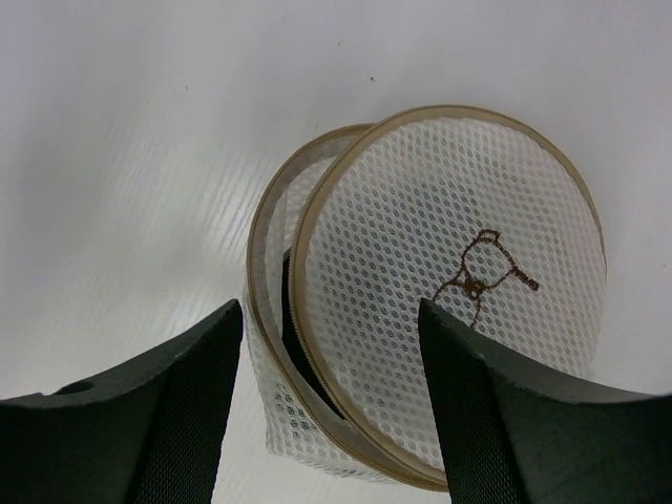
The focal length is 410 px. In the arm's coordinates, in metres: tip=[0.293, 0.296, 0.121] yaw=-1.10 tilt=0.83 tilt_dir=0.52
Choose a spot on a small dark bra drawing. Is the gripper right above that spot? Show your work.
Small dark bra drawing: at (465, 280)
Where the gripper would land: (329, 307)
Offset right in the picture ≈ 0.057 m
Offset up in the picture ≈ 0.008 m
Picture right, in the arm's axes = (cos(yaw), sin(yaw)) = (cos(-1.10), sin(-1.10)) = (0.454, -0.891)
Picture up, in the arm's axes = (-sin(yaw), cos(yaw)) = (0.891, 0.454)
Move = offset right × picture right + offset up × picture up = 0.057 × (0.454, -0.891) + 0.008 × (0.891, 0.454) = (0.033, -0.047) m
New position = tip + move = (0.293, 0.296) + (0.033, -0.047) = (0.326, 0.249) m
Length of the move = √(0.033² + (-0.047)²) = 0.057 m
Lined up (within 0.02 m)? 0.057 ≥ 0.02, so no
